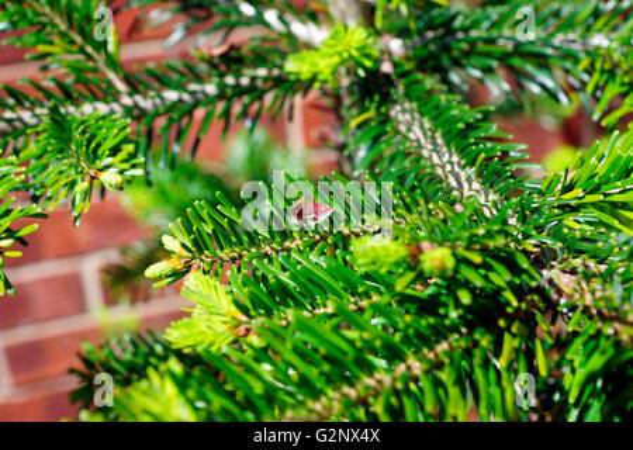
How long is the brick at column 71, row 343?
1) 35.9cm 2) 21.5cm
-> 2)
